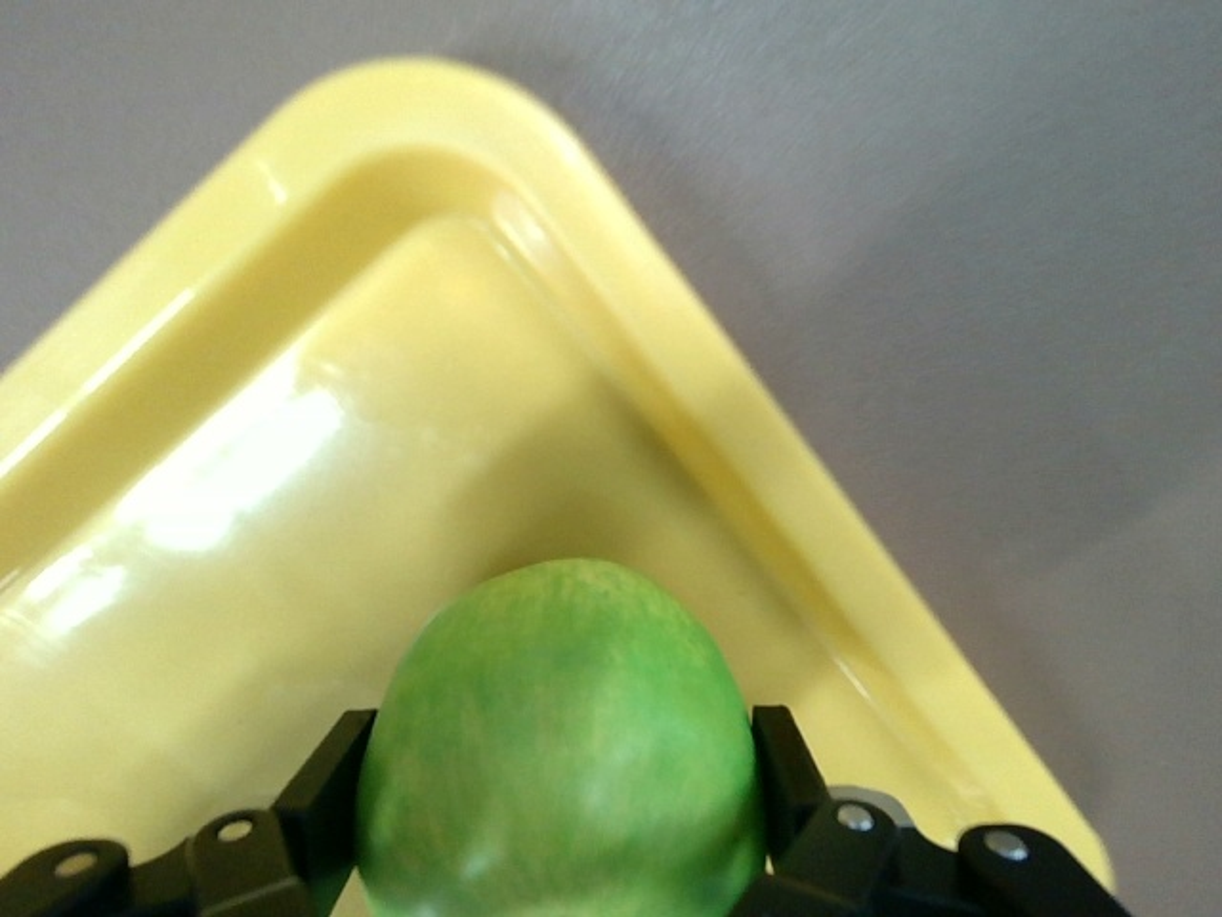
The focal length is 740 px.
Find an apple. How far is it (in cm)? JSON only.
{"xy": [558, 768], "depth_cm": 11.6}
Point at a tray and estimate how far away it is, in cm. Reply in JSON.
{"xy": [401, 367], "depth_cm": 16.2}
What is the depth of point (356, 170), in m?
0.124
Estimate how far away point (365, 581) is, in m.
0.178
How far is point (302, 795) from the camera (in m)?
0.119
